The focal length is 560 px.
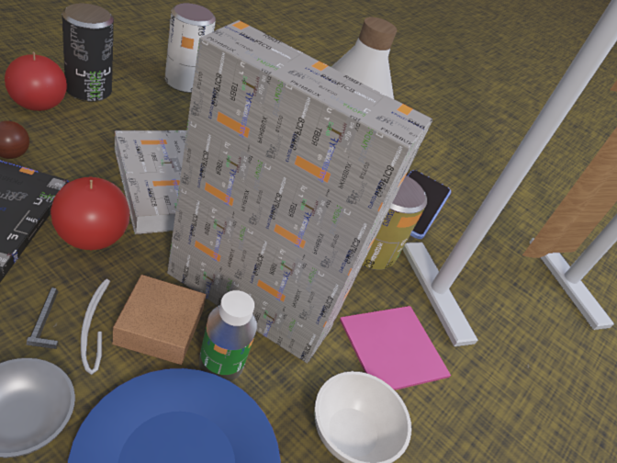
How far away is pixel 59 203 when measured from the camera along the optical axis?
1.907ft

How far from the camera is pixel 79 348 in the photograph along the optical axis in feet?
1.767

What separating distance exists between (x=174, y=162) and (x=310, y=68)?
1.083ft

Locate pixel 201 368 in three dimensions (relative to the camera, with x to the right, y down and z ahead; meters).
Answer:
(-0.107, 0.137, 0.554)

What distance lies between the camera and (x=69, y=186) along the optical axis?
591mm

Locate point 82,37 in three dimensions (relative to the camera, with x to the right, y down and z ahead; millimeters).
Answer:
(-304, -261, 745)

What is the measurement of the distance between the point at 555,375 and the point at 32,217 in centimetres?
63.8

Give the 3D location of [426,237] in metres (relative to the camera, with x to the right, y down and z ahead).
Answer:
(0.168, 0.009, 0.799)

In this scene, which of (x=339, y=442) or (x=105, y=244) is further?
(x=105, y=244)

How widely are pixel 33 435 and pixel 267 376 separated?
21.8 centimetres

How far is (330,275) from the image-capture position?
509 mm

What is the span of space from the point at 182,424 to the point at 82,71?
0.525m

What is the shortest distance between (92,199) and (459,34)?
112.1 cm

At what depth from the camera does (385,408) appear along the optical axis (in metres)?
0.561

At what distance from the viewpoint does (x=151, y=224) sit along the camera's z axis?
0.661 metres

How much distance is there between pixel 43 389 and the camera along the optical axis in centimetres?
49.4

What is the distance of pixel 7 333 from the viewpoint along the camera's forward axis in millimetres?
530

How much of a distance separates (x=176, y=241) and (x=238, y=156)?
5.97 inches

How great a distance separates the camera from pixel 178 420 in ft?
1.674
